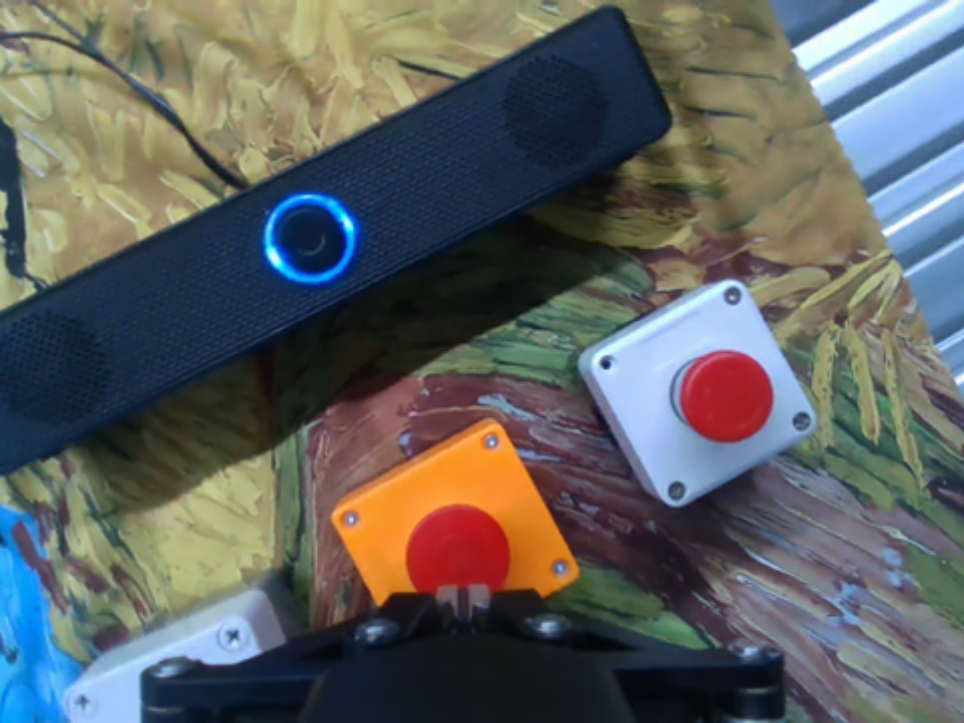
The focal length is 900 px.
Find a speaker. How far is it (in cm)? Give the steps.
Position in the image: (185, 300)
Opposite edges: (267, 181), (331, 307)
Size in the image = √((331 - 267)² + (307 - 181)²) = 141 px
Real size ≈ 5.7 cm
Depth = focal length × real size / size in the image = 900 × 5.7 / 141 = 36.4 cm
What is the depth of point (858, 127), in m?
0.44
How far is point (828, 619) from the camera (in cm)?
43.9
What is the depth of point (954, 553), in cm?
44.3
